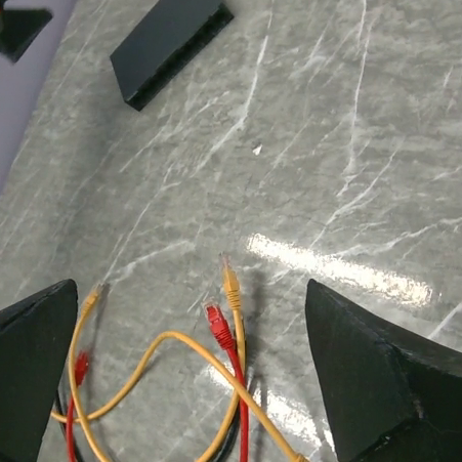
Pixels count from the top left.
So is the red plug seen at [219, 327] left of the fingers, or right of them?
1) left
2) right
2
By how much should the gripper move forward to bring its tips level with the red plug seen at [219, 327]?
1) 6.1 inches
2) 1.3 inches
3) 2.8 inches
3
